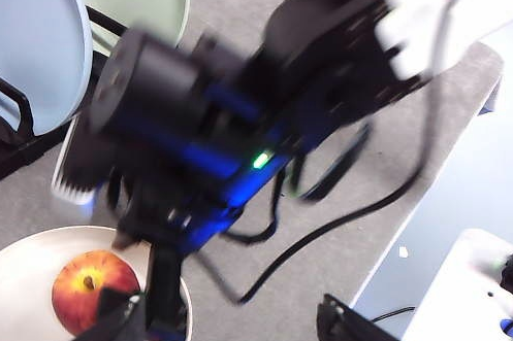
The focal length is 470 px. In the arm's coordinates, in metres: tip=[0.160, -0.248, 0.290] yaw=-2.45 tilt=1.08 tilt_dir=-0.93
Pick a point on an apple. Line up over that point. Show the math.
Apple: at (89, 292)
Spot straight below the gripper: below the picture
Offset right in the picture: about -0.096 m
Offset up in the picture: about 0.134 m
Picture right, in the arm's axes = (cos(yaw), sin(yaw)) = (cos(-2.45), sin(-2.45)) = (-0.770, -0.638)
Picture up, in the arm's axes = (-sin(yaw), cos(yaw)) = (0.638, -0.770)
Move = offset right * picture right + offset up * picture up = -0.096 * (-0.770, -0.638) + 0.134 * (0.638, -0.770) = (0.159, -0.042) m
New position = tip + move = (0.160, -0.248) + (0.159, -0.042) = (0.319, -0.290) m
Distance to move = sqrt(0.159^2 + (-0.042)^2) = 0.164 m
Already lined up (within 0.02 m)? 0.164 >= 0.02, so no
